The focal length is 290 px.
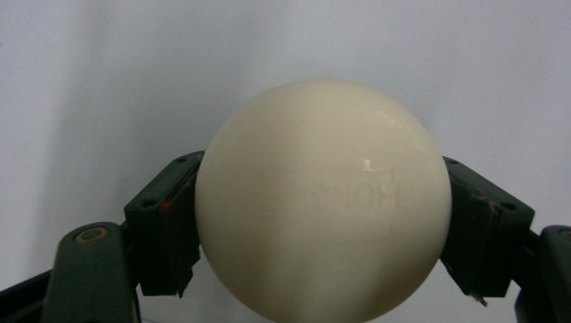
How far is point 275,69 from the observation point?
117 mm

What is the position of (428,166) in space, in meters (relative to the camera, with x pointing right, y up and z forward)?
(0.036, -0.001, 0.073)

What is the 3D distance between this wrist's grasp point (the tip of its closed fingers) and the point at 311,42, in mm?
54

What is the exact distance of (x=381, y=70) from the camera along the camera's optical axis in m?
0.116

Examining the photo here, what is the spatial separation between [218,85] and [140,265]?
0.073 metres

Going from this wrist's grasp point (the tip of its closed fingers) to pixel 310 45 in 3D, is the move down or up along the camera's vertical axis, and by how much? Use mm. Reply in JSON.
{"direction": "up", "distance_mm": 53}

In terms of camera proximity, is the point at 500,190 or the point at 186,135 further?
the point at 186,135

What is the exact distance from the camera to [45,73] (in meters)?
0.117

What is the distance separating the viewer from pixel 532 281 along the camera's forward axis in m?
0.064

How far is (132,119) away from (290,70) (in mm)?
67

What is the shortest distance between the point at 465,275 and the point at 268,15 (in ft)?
0.358

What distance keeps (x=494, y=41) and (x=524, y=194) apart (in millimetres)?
63

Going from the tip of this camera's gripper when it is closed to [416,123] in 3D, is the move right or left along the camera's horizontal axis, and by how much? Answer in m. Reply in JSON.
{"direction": "right", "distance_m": 0.024}

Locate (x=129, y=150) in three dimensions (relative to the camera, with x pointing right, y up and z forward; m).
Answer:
(-0.064, 0.004, 0.120)

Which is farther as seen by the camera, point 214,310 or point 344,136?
point 214,310

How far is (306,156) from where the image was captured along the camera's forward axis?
67 mm

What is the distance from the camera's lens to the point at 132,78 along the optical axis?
117 millimetres

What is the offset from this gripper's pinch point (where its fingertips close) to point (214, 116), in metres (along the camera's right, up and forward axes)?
(-0.039, 0.025, 0.005)

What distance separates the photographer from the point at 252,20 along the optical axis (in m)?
0.114

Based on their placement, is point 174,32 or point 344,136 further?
point 174,32

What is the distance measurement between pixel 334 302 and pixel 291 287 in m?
0.011

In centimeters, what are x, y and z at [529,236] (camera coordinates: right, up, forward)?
(5.7, -1.7, 6.7)

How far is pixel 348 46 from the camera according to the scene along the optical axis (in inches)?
4.54

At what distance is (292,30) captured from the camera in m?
0.115
